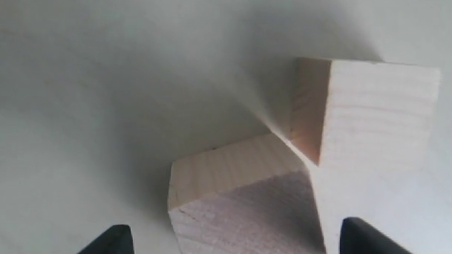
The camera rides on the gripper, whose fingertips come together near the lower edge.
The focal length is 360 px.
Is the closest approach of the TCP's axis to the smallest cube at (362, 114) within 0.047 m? nope
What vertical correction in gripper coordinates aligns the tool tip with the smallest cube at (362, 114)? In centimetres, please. up 4.0 cm
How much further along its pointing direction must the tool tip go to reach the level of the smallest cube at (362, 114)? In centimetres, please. 2.0 cm
